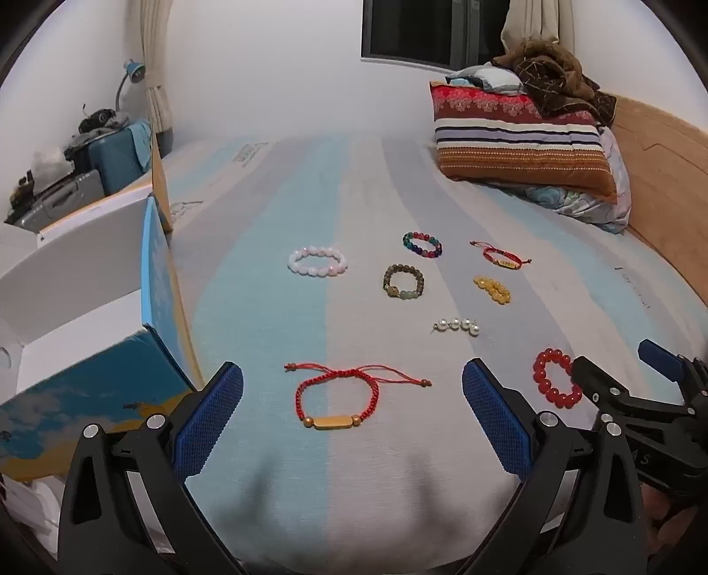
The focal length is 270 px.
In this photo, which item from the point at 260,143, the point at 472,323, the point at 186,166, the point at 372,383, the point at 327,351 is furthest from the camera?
the point at 260,143

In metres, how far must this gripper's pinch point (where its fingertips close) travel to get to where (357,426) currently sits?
0.093

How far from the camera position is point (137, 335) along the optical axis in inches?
4.45

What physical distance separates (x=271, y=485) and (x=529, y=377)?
9.86 inches

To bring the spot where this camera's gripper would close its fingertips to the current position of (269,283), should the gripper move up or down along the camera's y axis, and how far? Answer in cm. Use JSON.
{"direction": "up", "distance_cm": 4.3}

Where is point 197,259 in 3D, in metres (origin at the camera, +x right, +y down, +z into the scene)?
(-0.244, -0.049, 0.380)

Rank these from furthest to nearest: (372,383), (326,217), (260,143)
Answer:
1. (260,143)
2. (326,217)
3. (372,383)

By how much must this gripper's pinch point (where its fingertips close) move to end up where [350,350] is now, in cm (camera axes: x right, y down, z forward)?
(-0.1, 2.2, 12.1)

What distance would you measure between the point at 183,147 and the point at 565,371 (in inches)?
64.09

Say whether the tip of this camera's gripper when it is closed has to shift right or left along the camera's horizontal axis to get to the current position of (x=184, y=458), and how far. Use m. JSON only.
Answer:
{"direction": "left", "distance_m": 0.047}

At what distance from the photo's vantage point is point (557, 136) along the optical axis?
58.5cm

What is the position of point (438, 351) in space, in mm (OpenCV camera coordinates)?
(84, 59, 251)

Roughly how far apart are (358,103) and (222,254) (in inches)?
41.46

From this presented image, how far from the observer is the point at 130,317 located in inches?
10.45

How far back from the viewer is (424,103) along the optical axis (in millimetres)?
1032

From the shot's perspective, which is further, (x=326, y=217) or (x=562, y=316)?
(x=326, y=217)

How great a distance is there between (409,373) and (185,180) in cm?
102.5

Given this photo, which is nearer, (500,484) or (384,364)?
(500,484)

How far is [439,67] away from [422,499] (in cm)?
147.0

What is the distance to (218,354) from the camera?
24.1 cm

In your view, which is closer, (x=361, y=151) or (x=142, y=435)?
(x=142, y=435)

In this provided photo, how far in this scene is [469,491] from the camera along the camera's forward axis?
0.470 ft

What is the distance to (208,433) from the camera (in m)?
0.072

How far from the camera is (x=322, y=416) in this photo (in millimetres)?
199

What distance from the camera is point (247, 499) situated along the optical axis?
0.140m

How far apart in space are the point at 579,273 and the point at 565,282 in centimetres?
7.0

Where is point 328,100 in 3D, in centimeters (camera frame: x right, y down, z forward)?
(-10.9, -86.9, 102.3)
